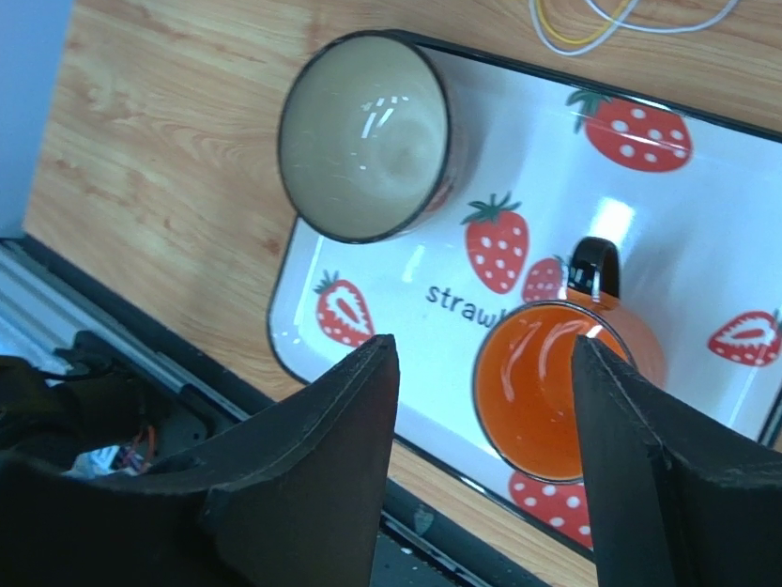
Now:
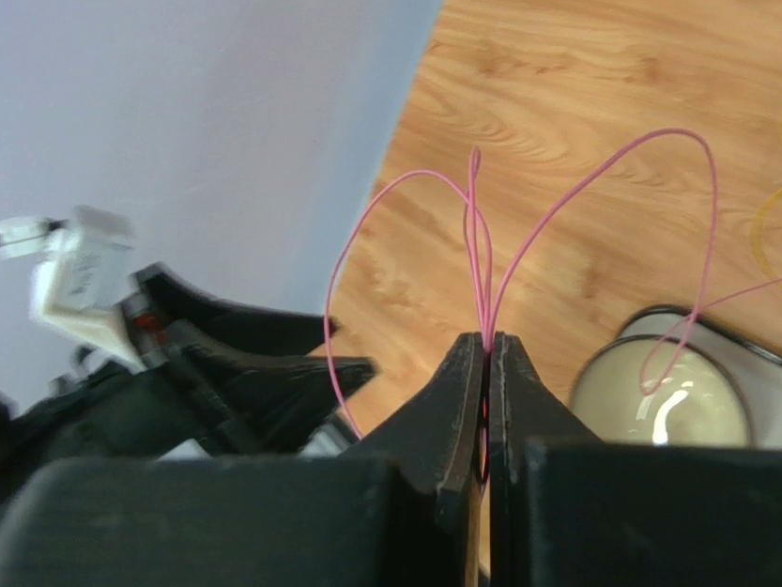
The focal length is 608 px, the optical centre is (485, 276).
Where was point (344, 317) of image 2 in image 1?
[60, 151]
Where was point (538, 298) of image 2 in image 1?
[263, 69]
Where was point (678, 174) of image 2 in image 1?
out of view
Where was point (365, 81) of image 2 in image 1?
out of view
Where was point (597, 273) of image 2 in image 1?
[318, 26]
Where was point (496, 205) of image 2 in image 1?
out of view
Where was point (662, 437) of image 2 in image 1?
[388, 170]
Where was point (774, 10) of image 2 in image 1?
out of view
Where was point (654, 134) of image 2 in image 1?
out of view
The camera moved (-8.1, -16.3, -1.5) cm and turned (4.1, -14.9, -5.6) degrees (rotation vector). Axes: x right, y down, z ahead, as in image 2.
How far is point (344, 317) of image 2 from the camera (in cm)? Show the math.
In image 1: (60, 151)
Lens distortion: small
With the camera's turn undone = (60, 151) rotated by (-4.1, 14.9, 5.6) degrees = (276, 180)
Disparity in y = 180 - 317 = -137 px
Pixels from centre = 180 - 276 = -96 px
Depth = (focal length * move down - pixels from centre * move ahead) / disparity = (608 * (-16.3) - (-96) * (-1.5)) / (-137) = (-9910.4 - 144) / (-137) = -10054.4 / (-137) = 73.4 cm
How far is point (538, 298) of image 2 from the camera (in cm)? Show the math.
In image 1: (263, 69)
Lens distortion: small
With the camera's turn undone = (263, 69) rotated by (-4.1, 14.9, 5.6) degrees = (450, 114)
Disparity in y = 114 - 298 = -184 px
Pixels from centre = 114 - 276 = -162 px
Depth = (focal length * move down - pixels from centre * move ahead) / disparity = (608 * (-16.3) - (-162) * (-1.5)) / (-184) = (-9910.4 - 243) / (-184) = -10153.4 / (-184) = 55.2 cm
